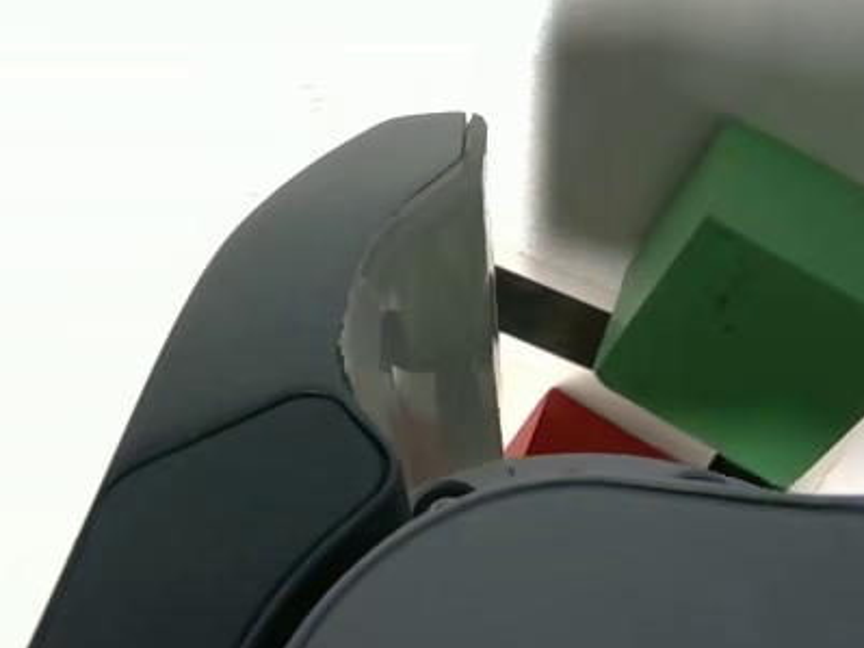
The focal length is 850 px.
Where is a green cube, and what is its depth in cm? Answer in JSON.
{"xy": [774, 306], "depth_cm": 13.0}
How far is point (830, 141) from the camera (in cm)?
15.5
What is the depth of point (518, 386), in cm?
21.0
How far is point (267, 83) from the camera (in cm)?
19.2
